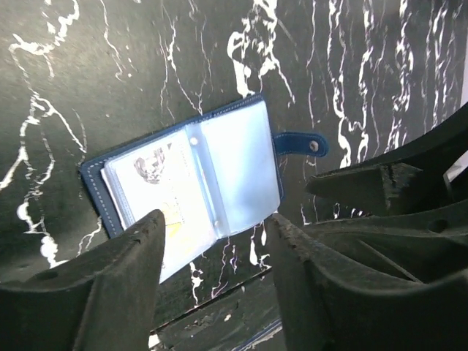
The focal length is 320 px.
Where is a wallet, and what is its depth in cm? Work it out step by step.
Position in the image: (197, 171)
Edge pixels: (106, 229), (319, 135)
Span in pixels = √((319 - 106)² + (229 - 135)²) = 233 px
Physical span ≈ 18.1 cm
Distance = focal length · physical span / span in pixels = 320 · 18.1 / 233 = 24.9 cm
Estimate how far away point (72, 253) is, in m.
0.196
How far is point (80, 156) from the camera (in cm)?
19.0
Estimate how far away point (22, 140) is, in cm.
17.0
